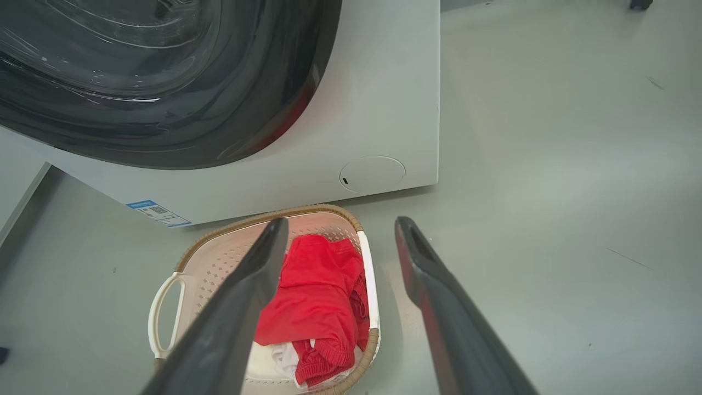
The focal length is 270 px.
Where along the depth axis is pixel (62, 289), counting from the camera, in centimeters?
70.1 centimeters, roughly.
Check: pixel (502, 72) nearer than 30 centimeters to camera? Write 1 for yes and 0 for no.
0
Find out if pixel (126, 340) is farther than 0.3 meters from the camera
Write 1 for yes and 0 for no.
1
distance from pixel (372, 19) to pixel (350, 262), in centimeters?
Roughly 28.4 centimeters in a straight line.
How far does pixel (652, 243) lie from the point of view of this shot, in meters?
0.362 meters, roughly.
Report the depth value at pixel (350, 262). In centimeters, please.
Looks like 38.4 centimeters.
